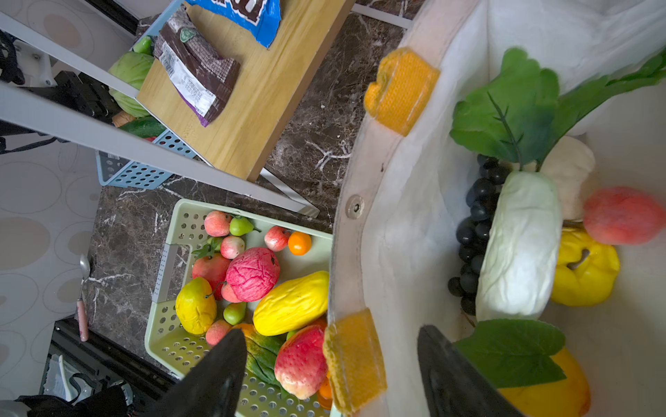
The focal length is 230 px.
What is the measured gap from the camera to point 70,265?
1.857 ft

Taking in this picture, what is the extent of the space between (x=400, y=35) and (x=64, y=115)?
0.372 metres

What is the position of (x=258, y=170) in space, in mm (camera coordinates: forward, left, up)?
(201, 64, 30)

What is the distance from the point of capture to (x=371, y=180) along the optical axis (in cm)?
14.9

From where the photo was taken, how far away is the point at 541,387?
0.587 feet

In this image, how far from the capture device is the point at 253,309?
36.3 cm

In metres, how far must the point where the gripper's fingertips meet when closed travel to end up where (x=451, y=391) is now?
0.044

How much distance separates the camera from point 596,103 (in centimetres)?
16.5

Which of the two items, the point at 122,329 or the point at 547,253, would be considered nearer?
the point at 547,253

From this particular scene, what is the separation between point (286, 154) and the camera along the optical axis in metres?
0.381

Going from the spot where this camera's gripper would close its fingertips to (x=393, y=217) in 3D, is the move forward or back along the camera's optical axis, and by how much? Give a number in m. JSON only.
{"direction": "forward", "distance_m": 0.078}

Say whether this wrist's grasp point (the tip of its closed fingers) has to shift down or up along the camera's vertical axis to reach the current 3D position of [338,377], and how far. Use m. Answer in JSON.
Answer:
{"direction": "down", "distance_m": 0.028}

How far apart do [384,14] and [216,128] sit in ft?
0.989

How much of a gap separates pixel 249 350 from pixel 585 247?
367 millimetres

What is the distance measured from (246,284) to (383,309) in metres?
0.209

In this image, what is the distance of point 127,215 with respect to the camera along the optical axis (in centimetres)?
51.4

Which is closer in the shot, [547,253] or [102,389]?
[547,253]

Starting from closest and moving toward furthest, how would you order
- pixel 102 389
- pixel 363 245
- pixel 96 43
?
pixel 363 245 < pixel 102 389 < pixel 96 43

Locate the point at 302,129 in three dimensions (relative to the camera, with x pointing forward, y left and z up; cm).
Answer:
(37.6, 4.9, 11.6)

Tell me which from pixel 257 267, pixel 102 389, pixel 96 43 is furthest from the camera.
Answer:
pixel 96 43

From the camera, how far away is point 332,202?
13.43 inches

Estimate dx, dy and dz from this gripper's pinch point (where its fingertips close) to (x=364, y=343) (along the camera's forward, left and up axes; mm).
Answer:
(36, -19, -21)

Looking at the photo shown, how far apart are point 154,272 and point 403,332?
1.649ft

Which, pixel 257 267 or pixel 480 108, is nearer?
pixel 480 108

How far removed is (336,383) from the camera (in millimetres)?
113

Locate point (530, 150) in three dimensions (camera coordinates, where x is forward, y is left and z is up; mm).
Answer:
(173, -148, 39)

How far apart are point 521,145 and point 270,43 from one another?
21.8cm
